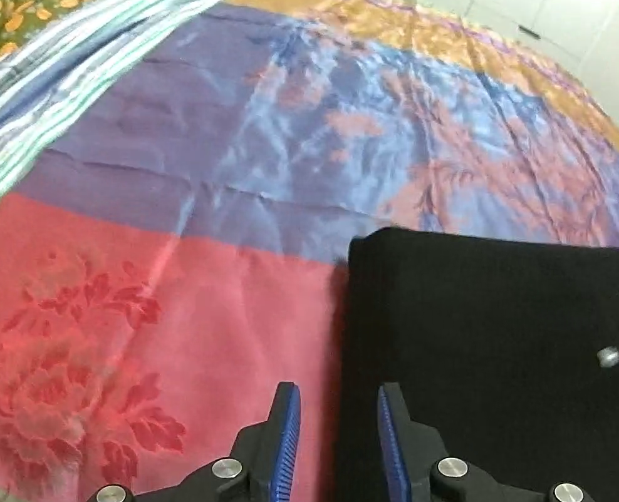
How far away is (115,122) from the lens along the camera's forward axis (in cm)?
41.3

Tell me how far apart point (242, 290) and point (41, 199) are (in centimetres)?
23.3

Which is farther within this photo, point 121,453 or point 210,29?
point 210,29

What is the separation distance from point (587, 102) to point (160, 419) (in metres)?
1.51

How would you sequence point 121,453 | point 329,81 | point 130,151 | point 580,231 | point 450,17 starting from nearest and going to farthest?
point 121,453
point 130,151
point 580,231
point 329,81
point 450,17

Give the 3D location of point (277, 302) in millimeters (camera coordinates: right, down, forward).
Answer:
(-25, 39, 299)

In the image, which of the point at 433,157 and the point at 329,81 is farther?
the point at 329,81

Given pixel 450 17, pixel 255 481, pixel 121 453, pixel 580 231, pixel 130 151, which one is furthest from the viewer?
pixel 450 17

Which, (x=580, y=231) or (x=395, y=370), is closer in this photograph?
(x=395, y=370)

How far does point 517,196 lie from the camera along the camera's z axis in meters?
0.48

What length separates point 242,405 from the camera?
234 millimetres

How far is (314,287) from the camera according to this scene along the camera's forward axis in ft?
1.03

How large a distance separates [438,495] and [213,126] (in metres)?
0.44

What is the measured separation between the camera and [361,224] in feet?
1.25

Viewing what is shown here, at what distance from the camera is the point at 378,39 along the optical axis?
798mm

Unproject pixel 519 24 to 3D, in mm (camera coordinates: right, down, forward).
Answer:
(1219, -1420, 1798)

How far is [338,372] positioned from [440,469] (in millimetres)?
203

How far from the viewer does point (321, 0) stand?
3.103 feet

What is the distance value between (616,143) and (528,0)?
4.886 ft

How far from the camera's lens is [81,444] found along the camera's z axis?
0.620 feet

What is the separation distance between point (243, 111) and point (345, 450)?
40.4 centimetres

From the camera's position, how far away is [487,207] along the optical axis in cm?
44.8

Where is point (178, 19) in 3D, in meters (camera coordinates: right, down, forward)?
(-0.260, -0.462, 0.634)
